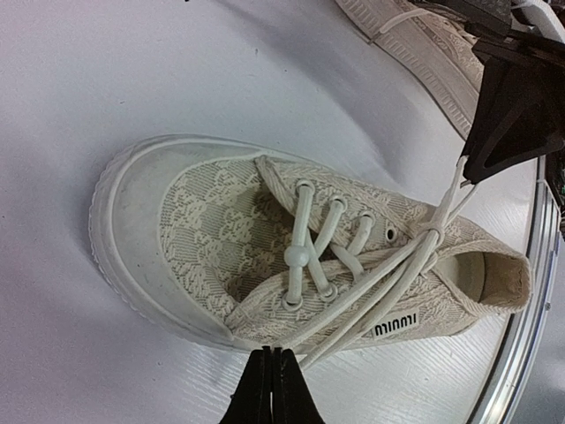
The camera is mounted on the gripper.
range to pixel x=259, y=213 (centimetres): 13.5
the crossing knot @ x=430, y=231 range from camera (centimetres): 12.5
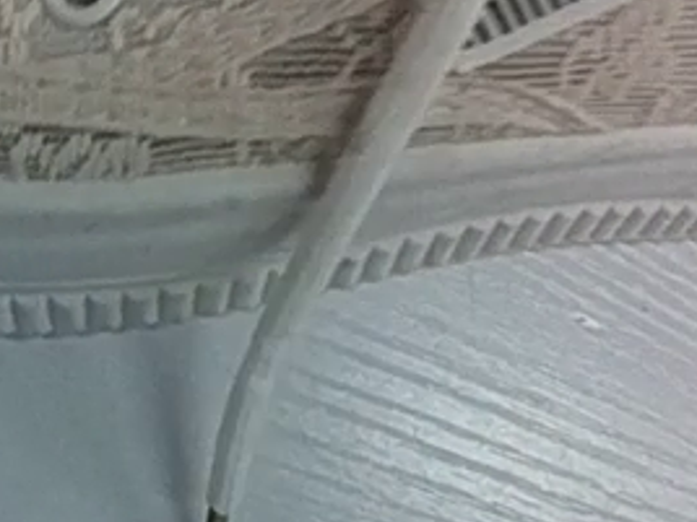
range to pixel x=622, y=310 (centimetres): 15.4
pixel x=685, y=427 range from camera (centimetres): 15.3
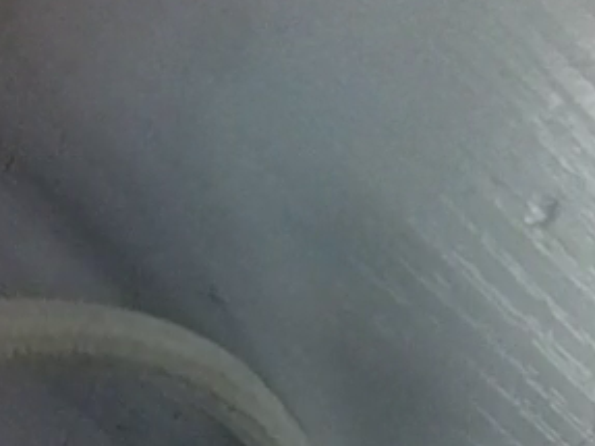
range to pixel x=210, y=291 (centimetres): 7.5
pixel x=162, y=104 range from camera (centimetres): 6.8
